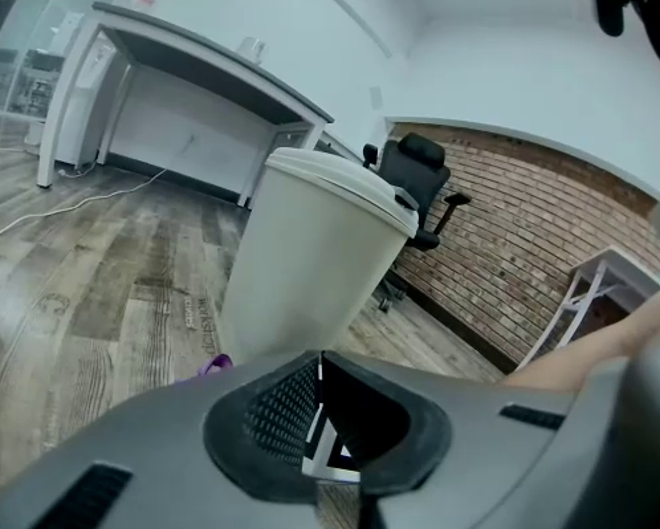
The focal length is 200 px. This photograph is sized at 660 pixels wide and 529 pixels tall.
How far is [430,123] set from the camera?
146.6cm

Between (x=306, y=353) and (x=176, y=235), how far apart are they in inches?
30.98

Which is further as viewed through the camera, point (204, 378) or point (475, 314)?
point (475, 314)

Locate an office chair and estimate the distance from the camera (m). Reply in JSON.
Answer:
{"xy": [419, 174], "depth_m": 1.289}

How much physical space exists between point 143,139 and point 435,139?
2.262 m

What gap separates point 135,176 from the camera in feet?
2.971

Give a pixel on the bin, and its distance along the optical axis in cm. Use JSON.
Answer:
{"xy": [308, 253], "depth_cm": 24.3}

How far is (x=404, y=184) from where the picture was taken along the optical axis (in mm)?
1293

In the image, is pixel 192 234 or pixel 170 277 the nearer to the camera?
pixel 170 277

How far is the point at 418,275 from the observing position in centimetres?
146.8

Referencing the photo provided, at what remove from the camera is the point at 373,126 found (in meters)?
1.776

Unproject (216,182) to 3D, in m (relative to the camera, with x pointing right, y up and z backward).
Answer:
(-0.872, 0.633, -1.350)

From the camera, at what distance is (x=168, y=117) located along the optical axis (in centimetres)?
91.2

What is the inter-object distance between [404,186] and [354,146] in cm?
83.6

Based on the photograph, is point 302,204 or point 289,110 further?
point 289,110

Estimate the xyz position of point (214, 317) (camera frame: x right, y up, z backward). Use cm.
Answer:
(-26.9, -12.7, -42.3)

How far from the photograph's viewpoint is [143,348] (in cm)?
26.1

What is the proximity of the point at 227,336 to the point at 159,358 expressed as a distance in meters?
0.140

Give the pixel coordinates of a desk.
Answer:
(192, 61)

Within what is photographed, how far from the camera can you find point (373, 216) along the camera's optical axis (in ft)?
0.727
